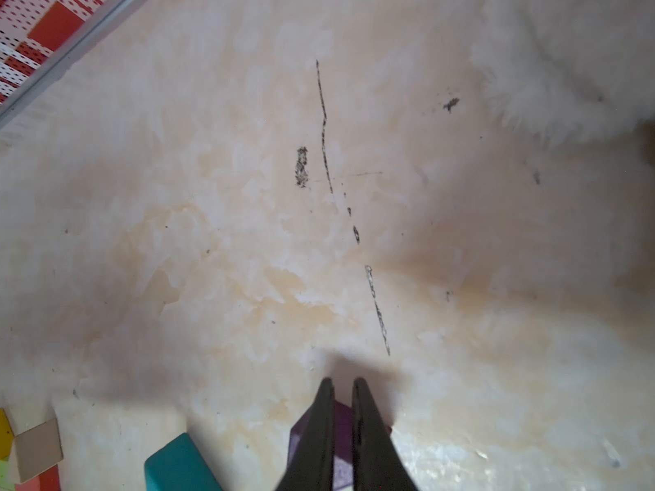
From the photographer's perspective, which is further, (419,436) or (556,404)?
(419,436)

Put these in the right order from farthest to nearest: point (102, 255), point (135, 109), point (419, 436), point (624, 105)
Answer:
point (102, 255) → point (135, 109) → point (419, 436) → point (624, 105)

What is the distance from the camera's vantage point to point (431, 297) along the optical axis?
0.126m

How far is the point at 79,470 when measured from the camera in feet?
0.916

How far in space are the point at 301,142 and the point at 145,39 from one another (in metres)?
0.162

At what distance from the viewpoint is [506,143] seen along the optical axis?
0.110m

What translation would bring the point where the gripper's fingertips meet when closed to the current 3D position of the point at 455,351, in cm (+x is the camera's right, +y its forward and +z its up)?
(5.4, 2.6, 0.5)

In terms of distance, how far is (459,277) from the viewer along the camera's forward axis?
4.73 inches

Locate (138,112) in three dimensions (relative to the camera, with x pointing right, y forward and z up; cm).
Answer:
(-14.6, 21.7, 9.6)

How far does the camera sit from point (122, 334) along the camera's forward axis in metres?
0.238

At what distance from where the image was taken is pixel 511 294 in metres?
0.112

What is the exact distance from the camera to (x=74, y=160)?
0.261m

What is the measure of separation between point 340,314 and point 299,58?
13.3 centimetres

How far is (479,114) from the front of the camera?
0.373ft

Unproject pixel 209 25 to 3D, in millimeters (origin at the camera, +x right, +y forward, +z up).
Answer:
(-77, 180, 134)

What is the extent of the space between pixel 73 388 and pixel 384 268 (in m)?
0.333

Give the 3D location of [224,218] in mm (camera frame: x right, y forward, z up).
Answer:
(-66, 181, 16)

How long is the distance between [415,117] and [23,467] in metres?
0.434

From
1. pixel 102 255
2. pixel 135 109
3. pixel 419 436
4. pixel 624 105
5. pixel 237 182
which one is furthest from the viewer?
pixel 102 255

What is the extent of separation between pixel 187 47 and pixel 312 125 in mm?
117

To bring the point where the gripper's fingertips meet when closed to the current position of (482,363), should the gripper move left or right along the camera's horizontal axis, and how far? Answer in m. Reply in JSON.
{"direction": "right", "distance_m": 0.063}

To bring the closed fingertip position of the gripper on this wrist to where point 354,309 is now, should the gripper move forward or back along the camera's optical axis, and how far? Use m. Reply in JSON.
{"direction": "forward", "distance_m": 0.047}

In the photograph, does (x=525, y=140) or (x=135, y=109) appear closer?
(x=525, y=140)

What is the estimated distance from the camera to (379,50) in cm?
13.2

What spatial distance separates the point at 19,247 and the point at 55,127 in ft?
0.470

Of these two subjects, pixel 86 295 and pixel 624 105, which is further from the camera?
pixel 86 295

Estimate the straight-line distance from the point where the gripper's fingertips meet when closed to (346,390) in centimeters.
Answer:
5.7
